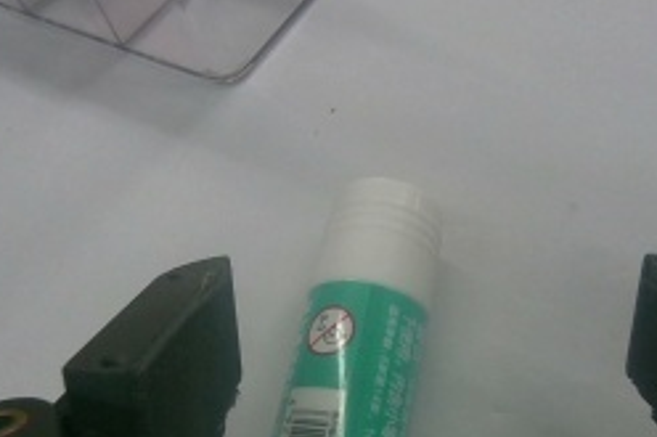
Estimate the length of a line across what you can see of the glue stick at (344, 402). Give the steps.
Actual size ≈ 2.2 cm
Edge pixels: (288, 390), (407, 416)
Apparent size = √((407 - 288)² + (416 - 390)²) = 122 px
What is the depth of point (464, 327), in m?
0.133
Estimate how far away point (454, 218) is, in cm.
14.7
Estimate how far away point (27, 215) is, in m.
0.155
